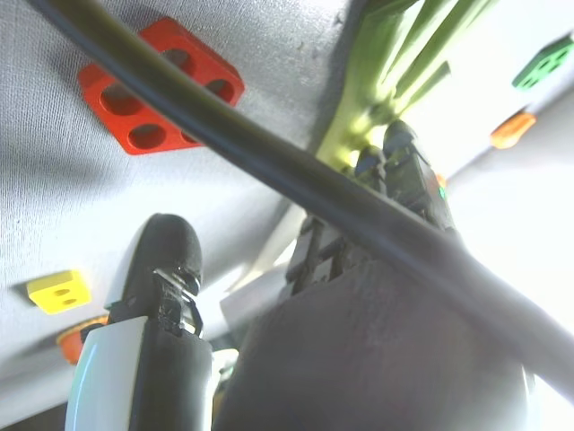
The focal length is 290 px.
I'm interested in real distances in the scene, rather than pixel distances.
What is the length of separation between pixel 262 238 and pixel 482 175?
37.9 cm

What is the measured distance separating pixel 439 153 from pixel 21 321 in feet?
1.303

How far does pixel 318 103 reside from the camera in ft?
0.483

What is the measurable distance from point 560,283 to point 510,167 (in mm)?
205

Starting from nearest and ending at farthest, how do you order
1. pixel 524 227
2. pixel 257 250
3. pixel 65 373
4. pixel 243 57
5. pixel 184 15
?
pixel 184 15
pixel 243 57
pixel 257 250
pixel 65 373
pixel 524 227

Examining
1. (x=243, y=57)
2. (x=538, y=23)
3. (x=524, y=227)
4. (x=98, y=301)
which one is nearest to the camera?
(x=243, y=57)

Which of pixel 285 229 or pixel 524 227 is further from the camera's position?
pixel 524 227

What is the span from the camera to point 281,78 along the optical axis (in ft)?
0.399

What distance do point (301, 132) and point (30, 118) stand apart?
11.3 centimetres

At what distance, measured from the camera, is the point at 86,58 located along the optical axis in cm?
8.1

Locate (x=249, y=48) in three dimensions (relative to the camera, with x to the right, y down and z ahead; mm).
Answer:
(-19, -62, 102)

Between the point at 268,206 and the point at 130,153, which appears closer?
the point at 130,153

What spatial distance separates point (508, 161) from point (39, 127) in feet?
1.719

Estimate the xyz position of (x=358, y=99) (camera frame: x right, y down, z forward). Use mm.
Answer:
(25, -58, 135)

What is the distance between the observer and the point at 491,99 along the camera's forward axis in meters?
0.255

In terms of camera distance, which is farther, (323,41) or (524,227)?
(524,227)

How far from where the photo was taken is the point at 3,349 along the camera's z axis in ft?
0.726

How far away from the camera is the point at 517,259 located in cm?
48.5

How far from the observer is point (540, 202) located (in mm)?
429

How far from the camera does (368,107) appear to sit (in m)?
0.137

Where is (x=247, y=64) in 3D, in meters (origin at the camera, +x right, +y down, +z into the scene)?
(-0.021, -0.059, 0.107)

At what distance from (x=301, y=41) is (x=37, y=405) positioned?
0.698 metres

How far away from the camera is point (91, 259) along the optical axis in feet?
0.566
